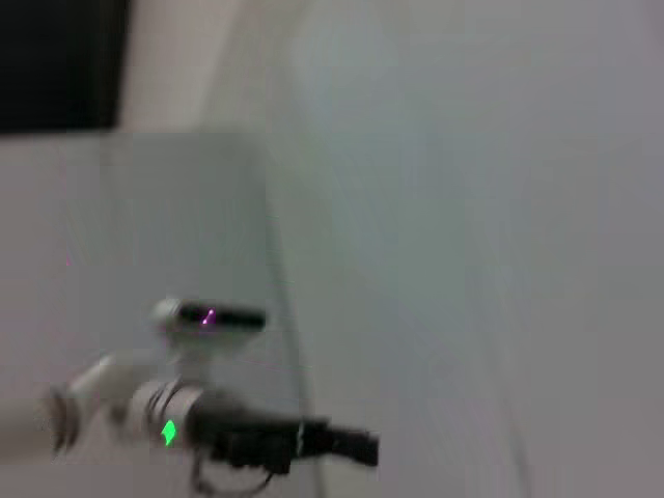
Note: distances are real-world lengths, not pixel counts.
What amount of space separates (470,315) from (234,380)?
894mm

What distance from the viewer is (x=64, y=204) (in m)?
1.610

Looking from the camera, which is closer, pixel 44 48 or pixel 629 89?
pixel 629 89

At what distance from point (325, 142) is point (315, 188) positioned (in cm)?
10.5

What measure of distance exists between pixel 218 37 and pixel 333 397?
3.576ft

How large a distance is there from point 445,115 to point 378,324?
41.1cm

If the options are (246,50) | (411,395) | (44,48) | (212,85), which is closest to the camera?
(411,395)

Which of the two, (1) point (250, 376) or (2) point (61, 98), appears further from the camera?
(2) point (61, 98)

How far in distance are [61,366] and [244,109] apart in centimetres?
79.9

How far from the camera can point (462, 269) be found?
2.866 feet

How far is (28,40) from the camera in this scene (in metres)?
4.069

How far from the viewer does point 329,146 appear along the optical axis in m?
1.182

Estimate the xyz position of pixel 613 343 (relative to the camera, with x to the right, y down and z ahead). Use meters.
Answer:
(0.287, 0.097, 0.662)

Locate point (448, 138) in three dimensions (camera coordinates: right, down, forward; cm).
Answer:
(14.9, -15.4, 85.7)

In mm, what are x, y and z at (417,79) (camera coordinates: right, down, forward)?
(112, -246, 901)

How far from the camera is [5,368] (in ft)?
4.901

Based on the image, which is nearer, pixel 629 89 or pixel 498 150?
pixel 629 89

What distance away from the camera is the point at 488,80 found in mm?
773

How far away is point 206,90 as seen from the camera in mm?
1997

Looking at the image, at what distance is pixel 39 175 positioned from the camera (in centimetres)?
161.1

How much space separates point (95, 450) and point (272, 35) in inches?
41.57

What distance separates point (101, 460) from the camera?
4.916 feet

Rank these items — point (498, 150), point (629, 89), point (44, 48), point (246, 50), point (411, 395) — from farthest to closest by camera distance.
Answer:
point (44, 48) > point (246, 50) > point (411, 395) > point (498, 150) > point (629, 89)
